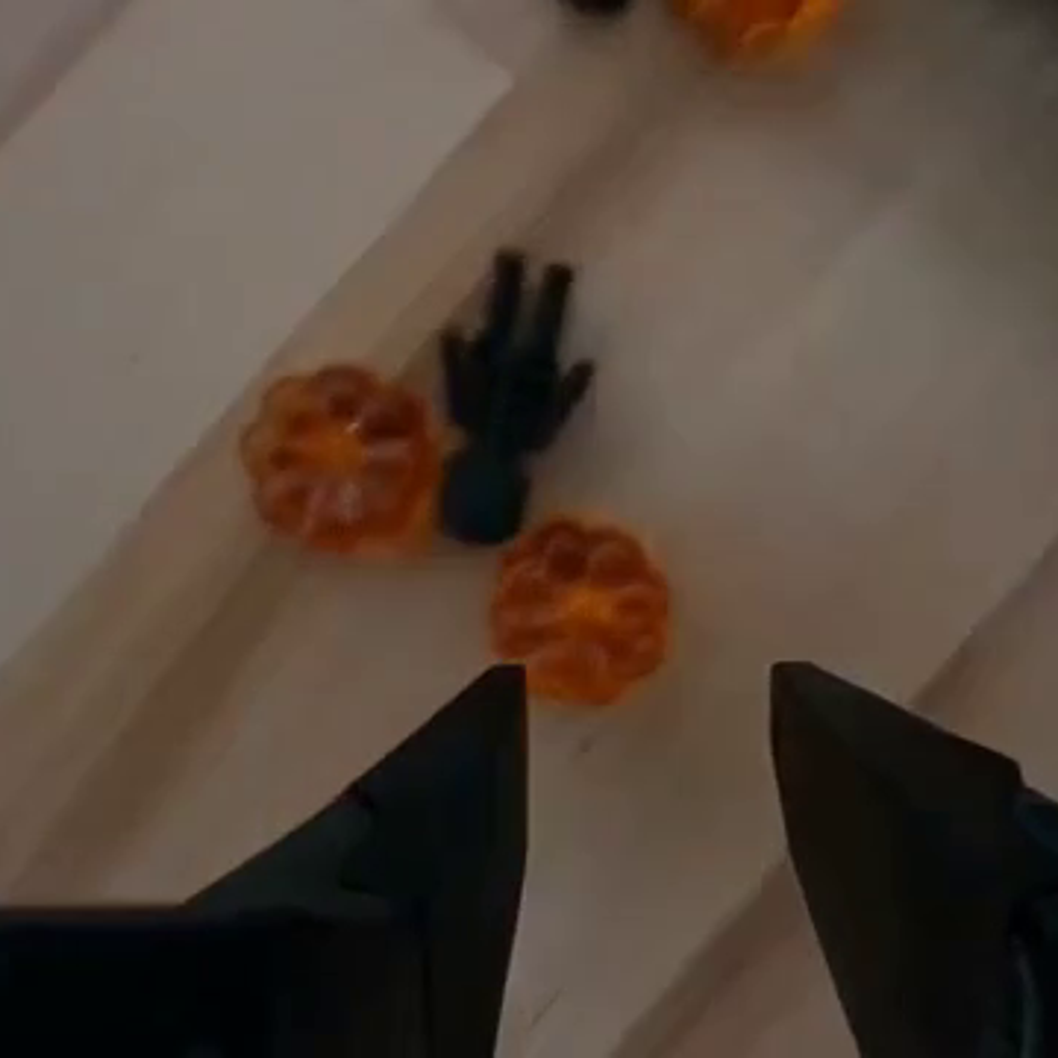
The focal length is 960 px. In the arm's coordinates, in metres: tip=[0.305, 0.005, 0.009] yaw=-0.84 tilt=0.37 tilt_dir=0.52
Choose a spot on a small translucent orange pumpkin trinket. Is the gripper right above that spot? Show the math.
Small translucent orange pumpkin trinket: pixel (583, 592)
Spot straight below the gripper: (650, 687)
Gap right in the image: about -0.009 m
Gap up in the image: about 0.012 m
Image right, in the arm's axes = (cos(yaw), sin(yaw)) = (cos(-0.84), sin(-0.84)) = (0.667, -0.745)
Image up, in the arm's axes = (-sin(yaw), cos(yaw)) = (0.745, 0.667)
Move = gap right * image right + gap up * image up = -0.009 * (0.667, -0.745) + 0.012 * (0.745, 0.667) = (0.003, 0.015) m
Goal = tip + move = (0.305, 0.005) + (0.003, 0.015) = (0.308, 0.020) m
Length of the move = sqrt(0.003^2 + 0.015^2) = 0.015 m
Lined up (within 0.02 m)? 0.015 < 0.02, so yes
